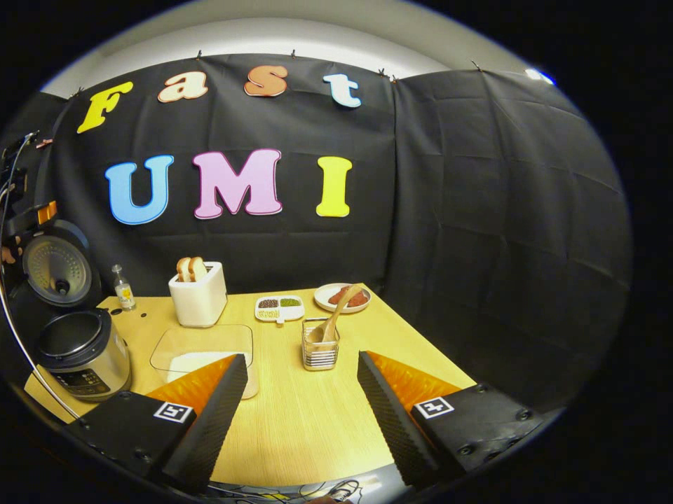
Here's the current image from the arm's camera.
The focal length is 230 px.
Give the depth of the spot at pixel column 139, row 318 relative to the camera. Give it in centimeters. Around 51.2 cm
Where in the image can you see the chopstick holder? column 320, row 349
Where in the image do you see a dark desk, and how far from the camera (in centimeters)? No dark desk visible
Answer this for the image: the spot at pixel column 268, row 327 closer to the camera than the spot at pixel column 370, row 120? (Y/N) Y
Give a pixel on a desk, and its distance along the optical axis in centimeters. column 298, row 413, 30.2 cm
